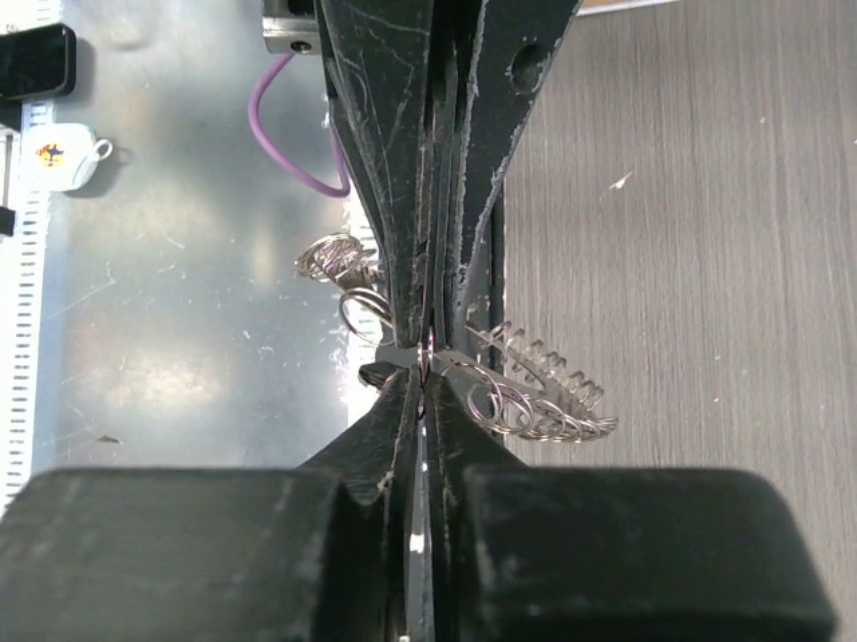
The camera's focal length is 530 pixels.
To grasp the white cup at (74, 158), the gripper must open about 79 mm.
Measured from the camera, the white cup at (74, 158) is 511 mm away.
